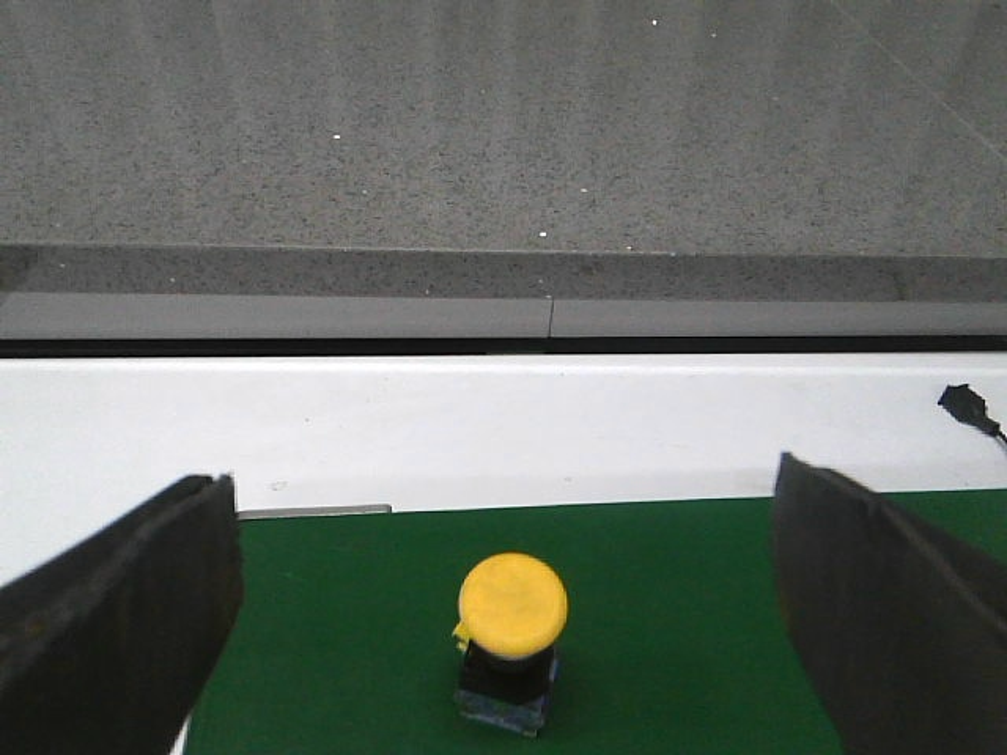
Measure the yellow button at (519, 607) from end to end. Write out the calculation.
Real size ≈ 3.6 cm
Edge pixels: (463, 582), (562, 627)
Size in pixels = √((562 - 463)² + (627 - 582)²) = 109 px
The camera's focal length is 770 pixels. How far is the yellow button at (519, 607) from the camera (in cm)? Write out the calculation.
Depth = focal length × real size / size in pixels = 770 × 3.6 / 109 = 25.4 cm
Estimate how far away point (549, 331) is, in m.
0.57
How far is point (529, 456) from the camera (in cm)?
50.1
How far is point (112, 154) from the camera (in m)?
0.58
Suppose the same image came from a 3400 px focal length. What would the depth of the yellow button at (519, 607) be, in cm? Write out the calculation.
Depth = focal length × real size / size in pixels = 3400 × 3.6 / 109 = 112.3 cm
